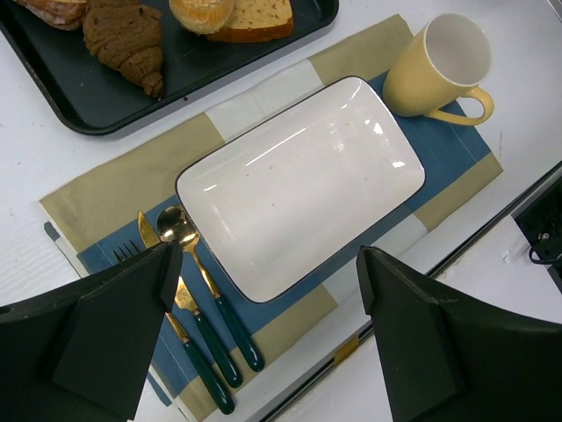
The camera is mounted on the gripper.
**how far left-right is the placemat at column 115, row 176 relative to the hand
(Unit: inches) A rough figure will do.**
6 in left

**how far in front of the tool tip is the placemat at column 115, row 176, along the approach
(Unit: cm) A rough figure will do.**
around 16 cm

